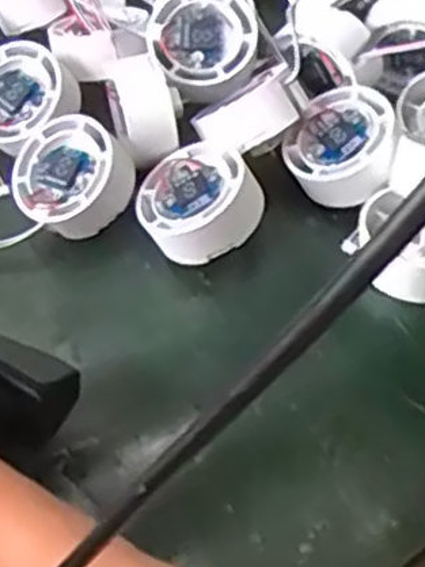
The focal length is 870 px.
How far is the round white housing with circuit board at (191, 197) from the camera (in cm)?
40.4
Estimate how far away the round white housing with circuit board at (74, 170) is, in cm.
41.6
